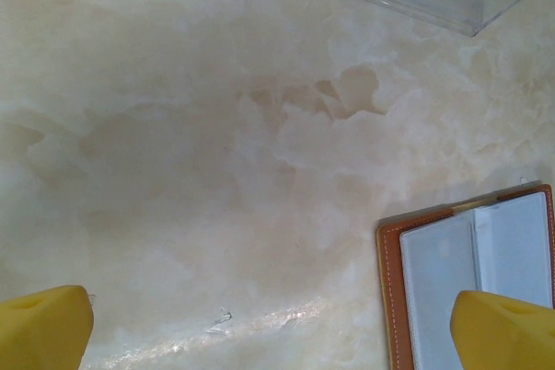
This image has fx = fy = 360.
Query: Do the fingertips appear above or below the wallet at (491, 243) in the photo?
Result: below
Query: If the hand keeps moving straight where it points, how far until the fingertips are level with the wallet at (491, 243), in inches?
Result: approximately 4.7 in
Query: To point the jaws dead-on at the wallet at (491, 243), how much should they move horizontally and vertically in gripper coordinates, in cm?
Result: right by 14.1 cm, then down by 6.8 cm
